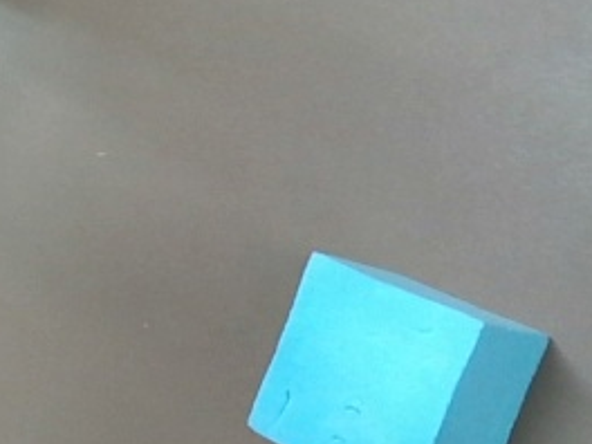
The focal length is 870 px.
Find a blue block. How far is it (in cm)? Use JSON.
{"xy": [398, 384], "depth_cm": 25.2}
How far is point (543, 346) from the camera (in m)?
0.291
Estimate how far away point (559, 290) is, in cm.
29.2
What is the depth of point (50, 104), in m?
0.447
